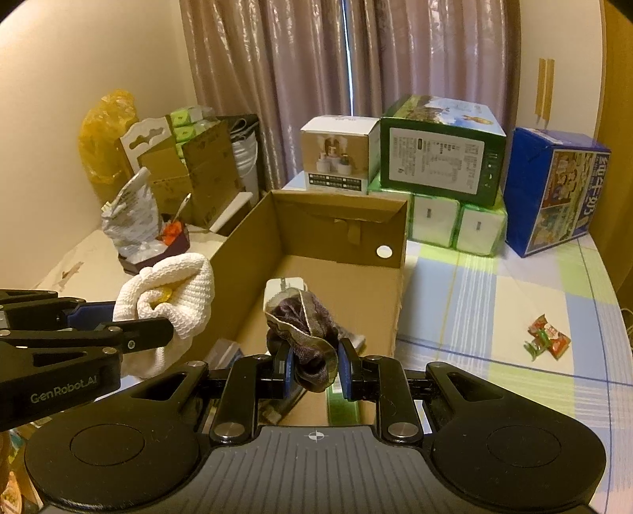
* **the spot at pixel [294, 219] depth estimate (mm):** 470
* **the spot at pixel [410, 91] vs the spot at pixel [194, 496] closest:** spot at pixel [194, 496]
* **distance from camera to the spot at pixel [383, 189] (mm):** 485
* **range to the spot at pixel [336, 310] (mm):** 425
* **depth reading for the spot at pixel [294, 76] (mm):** 1312
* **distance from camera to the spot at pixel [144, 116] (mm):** 1390
